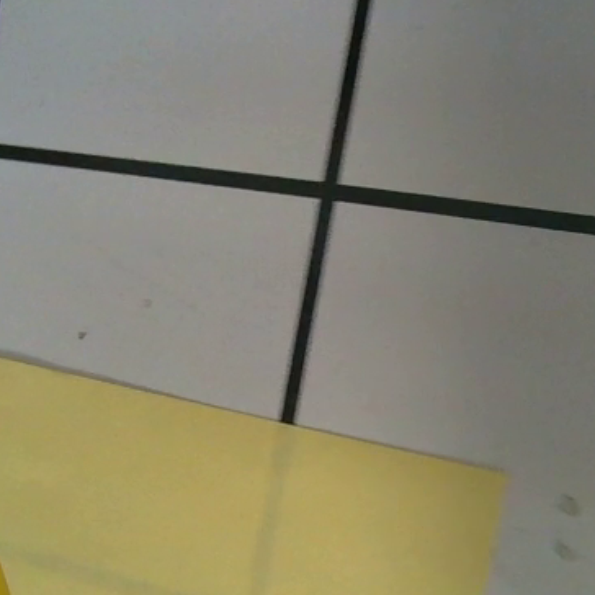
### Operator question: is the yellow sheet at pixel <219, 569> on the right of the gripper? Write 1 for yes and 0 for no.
0

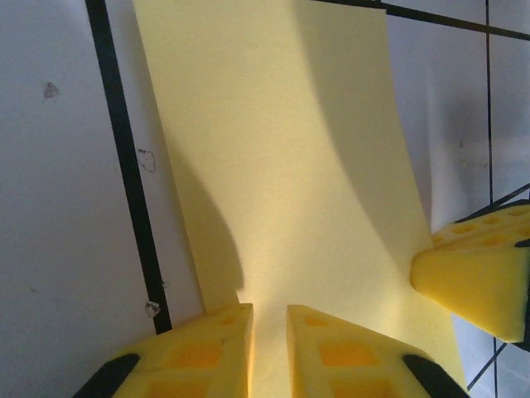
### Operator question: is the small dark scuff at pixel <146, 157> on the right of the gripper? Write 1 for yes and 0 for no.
0

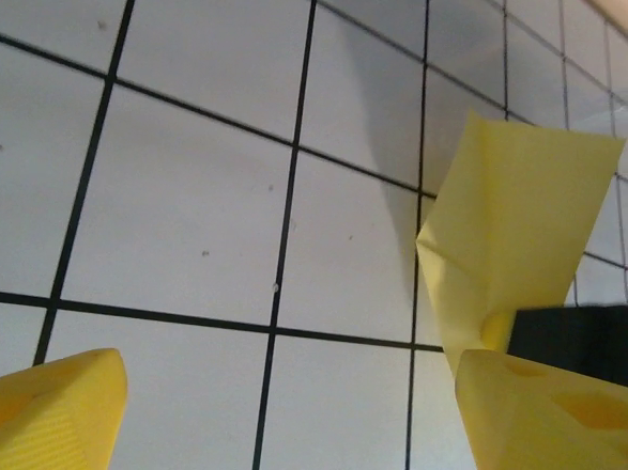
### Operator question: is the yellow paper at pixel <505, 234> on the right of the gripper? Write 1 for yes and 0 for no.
1

